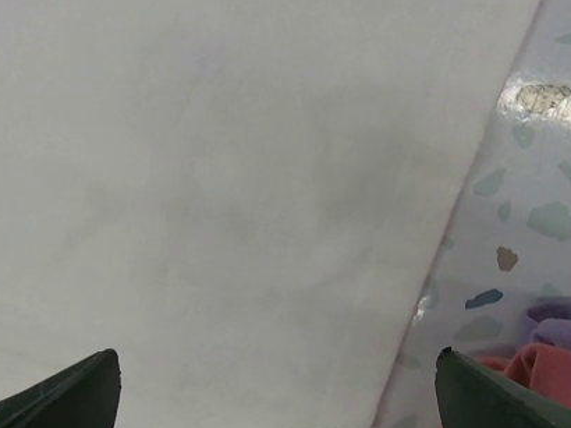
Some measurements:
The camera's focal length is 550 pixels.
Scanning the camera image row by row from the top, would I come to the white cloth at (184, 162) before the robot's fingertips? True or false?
True.
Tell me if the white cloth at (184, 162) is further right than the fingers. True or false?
false
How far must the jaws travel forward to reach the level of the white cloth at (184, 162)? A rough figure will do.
About 5 inches, forward only.
